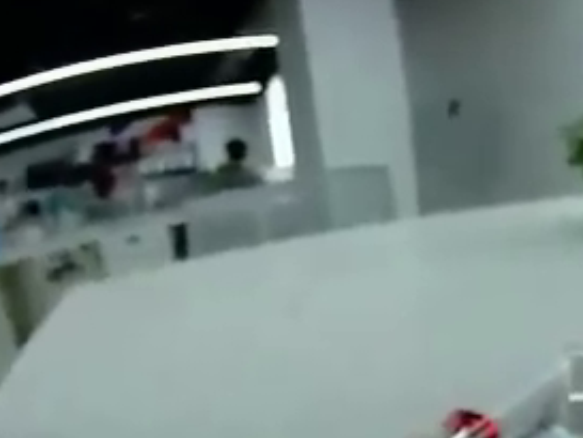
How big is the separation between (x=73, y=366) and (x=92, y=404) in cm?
13.7

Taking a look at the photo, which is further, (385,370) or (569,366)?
(385,370)

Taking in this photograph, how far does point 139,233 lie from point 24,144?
10.701ft

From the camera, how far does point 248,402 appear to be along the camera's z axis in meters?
0.40

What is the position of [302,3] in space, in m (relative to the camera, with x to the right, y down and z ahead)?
(0.076, -1.399, 2.690)

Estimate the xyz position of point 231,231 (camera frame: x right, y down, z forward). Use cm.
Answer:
(-19.2, 4.0, 146.2)

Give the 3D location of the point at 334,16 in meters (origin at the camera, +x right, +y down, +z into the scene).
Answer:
(0.279, -1.336, 2.749)

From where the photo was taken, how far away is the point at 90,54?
4152mm

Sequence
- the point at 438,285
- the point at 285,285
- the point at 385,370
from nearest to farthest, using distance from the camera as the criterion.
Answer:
the point at 385,370 → the point at 438,285 → the point at 285,285

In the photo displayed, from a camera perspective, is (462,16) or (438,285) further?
(462,16)

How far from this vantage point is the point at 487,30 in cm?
270.6

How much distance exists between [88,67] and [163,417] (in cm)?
470.8

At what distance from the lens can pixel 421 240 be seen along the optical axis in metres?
1.02

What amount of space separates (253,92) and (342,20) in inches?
93.72

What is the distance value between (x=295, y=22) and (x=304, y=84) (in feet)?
1.42

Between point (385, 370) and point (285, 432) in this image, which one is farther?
point (385, 370)

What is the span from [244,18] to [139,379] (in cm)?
445.8

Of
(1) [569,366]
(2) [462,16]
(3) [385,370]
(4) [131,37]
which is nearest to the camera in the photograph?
(1) [569,366]

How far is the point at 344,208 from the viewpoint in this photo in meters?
2.09

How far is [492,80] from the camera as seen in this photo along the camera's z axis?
278.7 centimetres

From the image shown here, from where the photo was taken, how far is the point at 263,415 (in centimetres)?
37.3

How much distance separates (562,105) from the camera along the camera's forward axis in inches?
91.49

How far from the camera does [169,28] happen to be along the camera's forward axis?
13.914 ft
